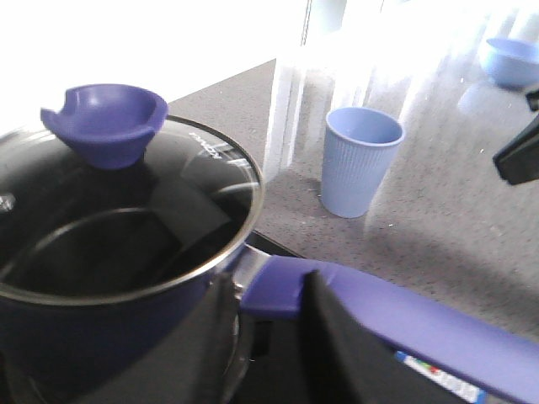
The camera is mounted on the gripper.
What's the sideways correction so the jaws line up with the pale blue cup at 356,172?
Probably 3.6 in right.
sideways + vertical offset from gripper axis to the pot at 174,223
Shift 2.0 in left and 1.1 in down.
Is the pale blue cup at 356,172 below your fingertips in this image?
Nope.
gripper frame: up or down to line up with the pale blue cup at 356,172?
Move the gripper down.
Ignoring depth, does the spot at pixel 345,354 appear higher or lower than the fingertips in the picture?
In the picture, the spot at pixel 345,354 appears lower than the fingertips.
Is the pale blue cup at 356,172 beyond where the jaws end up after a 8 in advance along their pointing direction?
Yep
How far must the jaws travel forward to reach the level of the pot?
Looks like 4.2 in.
